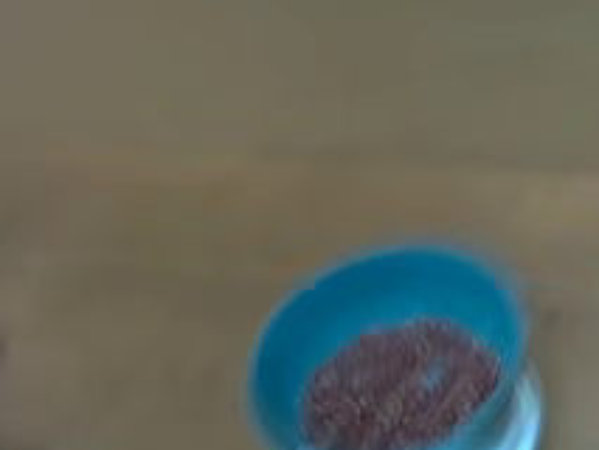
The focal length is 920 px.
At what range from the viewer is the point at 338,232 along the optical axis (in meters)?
0.793

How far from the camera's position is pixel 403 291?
0.604 meters

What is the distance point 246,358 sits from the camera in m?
0.719

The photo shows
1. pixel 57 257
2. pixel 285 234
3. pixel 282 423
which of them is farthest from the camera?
pixel 57 257

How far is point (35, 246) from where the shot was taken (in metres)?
0.922

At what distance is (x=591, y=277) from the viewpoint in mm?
654

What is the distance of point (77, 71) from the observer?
96.3cm

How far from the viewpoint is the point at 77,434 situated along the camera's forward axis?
2.364 ft

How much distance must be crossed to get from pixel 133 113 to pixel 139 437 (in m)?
0.384

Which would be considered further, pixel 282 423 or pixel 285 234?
pixel 285 234

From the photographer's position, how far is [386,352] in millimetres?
599

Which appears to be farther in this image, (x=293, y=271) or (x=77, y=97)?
(x=77, y=97)

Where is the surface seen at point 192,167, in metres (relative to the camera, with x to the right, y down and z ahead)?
(-0.099, -0.056, 0.936)

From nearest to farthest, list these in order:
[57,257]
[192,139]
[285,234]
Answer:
[285,234]
[57,257]
[192,139]

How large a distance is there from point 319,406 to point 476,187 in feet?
0.905

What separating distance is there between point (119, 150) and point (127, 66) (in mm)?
114

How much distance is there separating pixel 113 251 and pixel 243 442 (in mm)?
283

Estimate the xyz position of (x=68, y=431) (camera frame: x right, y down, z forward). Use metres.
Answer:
(-0.167, 0.155, 0.726)

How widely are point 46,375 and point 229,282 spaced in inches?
6.28

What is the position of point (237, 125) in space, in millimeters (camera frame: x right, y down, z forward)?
(-55, -96, 913)

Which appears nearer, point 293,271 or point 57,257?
point 293,271

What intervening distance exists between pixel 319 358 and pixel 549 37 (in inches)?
11.84

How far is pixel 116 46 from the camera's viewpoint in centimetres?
91.0
